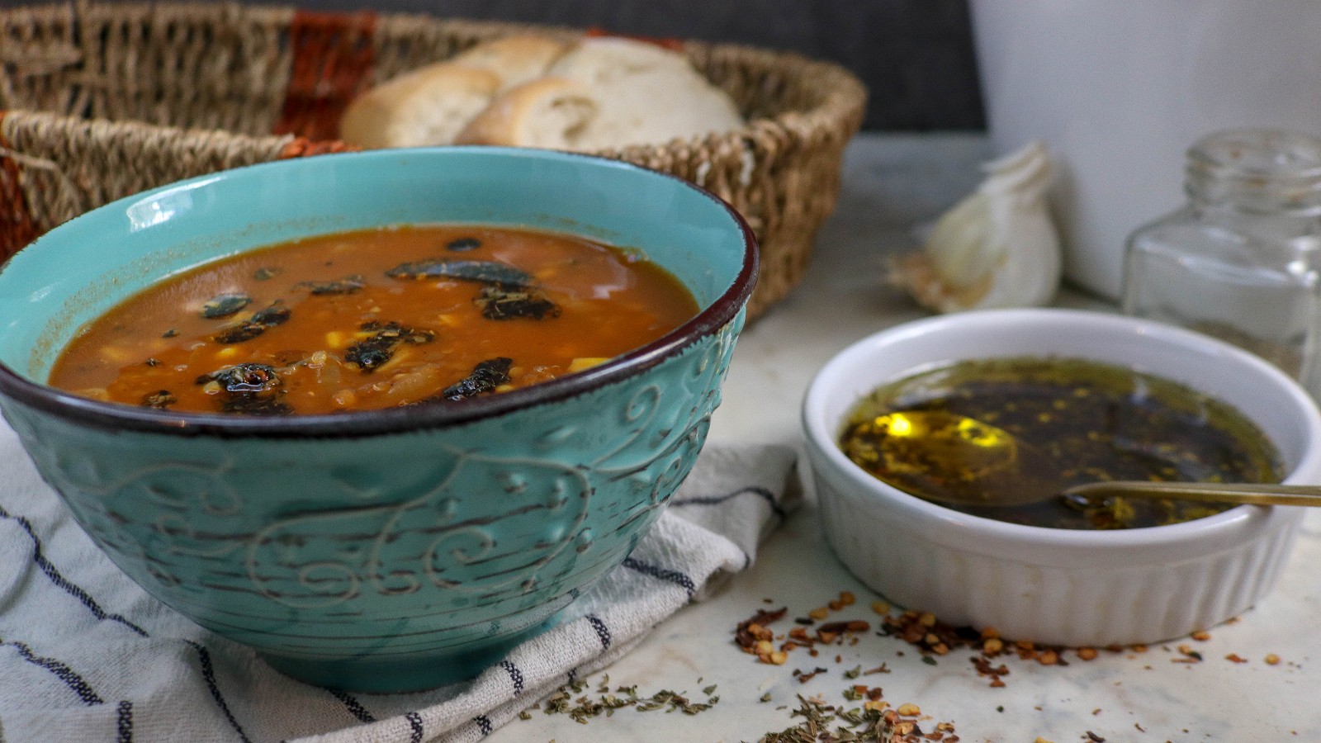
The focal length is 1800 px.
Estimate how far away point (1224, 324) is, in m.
0.446
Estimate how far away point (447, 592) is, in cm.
29.2
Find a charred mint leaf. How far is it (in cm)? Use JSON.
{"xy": [462, 272], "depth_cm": 34.2}
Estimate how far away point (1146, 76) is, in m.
0.452
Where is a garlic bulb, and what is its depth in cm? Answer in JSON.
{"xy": [991, 242], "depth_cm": 48.5}
